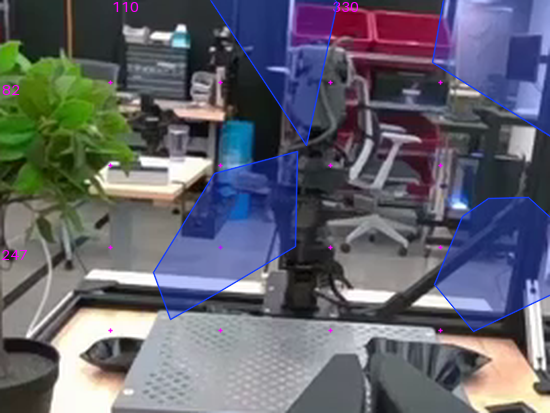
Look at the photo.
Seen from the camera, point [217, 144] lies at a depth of 4.30m.
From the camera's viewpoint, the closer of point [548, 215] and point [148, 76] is point [548, 215].
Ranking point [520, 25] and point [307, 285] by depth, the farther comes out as point [520, 25].
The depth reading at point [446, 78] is 4.50m.
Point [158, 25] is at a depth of 4.75m.
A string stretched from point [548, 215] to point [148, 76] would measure 3.95m.
